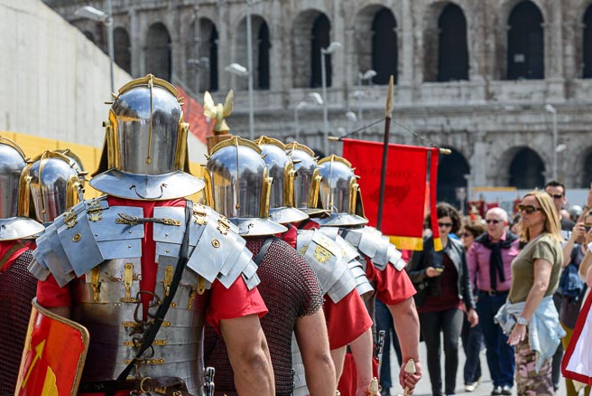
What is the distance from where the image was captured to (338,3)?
47532mm

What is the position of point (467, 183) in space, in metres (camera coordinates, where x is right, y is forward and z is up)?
(5.42, 46.38, 0.44)

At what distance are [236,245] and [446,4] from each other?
1707 inches

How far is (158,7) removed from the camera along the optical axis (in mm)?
50809

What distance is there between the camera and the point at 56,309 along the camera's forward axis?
4.52 meters

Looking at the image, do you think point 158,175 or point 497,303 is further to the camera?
point 497,303

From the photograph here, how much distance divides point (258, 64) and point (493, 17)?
28.6 ft

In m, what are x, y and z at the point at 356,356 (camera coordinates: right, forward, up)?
(0.27, 6.60, -0.71)

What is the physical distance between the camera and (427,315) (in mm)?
12657

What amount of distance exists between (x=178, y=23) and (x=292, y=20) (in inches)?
173

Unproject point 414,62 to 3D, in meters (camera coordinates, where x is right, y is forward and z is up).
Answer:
(3.81, 47.08, 4.33)

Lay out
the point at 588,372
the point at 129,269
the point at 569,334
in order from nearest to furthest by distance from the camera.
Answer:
the point at 129,269, the point at 588,372, the point at 569,334

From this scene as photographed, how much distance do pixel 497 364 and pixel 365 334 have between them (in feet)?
22.0

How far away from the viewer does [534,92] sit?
151 feet

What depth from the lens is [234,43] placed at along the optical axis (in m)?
49.3

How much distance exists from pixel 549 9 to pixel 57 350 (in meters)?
42.7

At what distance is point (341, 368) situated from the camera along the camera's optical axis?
6.24 m

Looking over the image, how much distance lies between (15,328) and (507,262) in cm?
804

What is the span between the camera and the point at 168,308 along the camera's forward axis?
4.46 m

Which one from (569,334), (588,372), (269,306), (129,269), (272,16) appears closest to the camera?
(129,269)

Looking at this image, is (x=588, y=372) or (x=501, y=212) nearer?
(x=588, y=372)

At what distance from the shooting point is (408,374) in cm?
768

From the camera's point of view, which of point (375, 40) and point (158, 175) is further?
point (375, 40)
